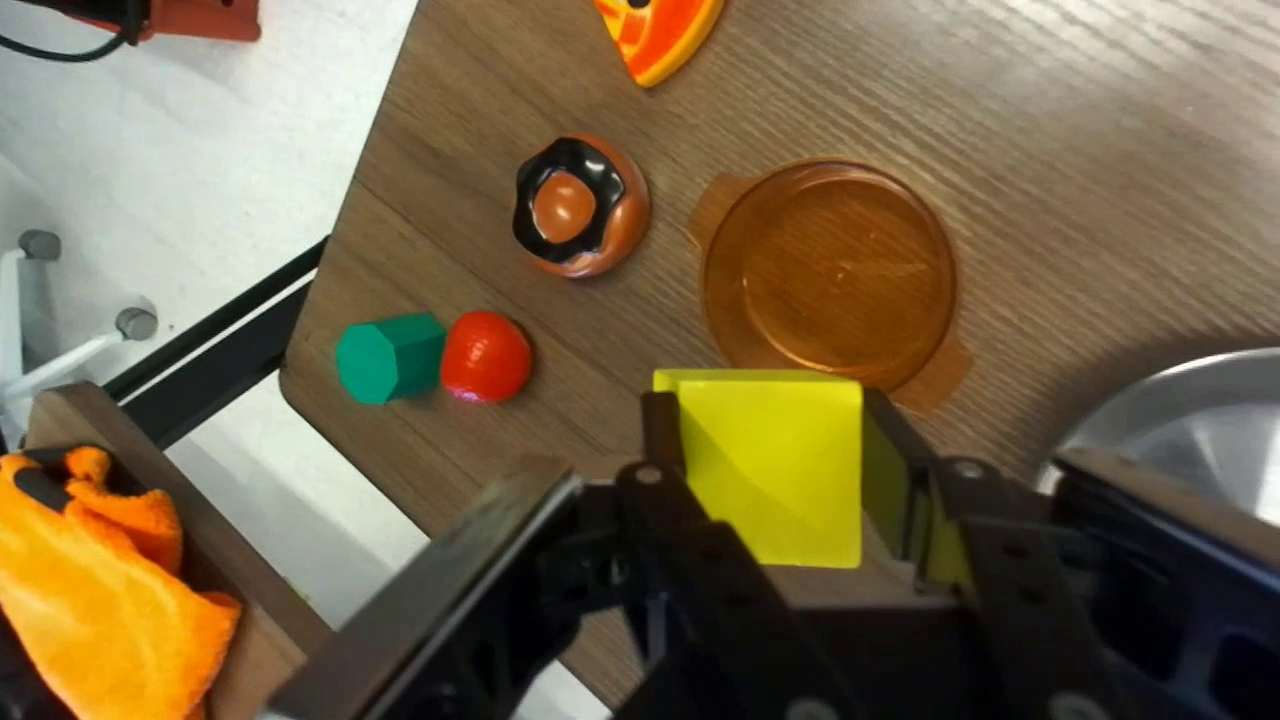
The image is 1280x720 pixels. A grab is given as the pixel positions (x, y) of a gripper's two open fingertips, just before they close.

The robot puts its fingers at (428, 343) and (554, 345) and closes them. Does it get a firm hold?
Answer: No

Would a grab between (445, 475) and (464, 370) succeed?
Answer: No

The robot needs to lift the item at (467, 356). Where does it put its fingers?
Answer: [[485, 285], [526, 414]]

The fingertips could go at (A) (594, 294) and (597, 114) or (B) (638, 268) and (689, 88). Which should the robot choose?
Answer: A

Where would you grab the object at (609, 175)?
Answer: [[590, 110], [594, 298]]

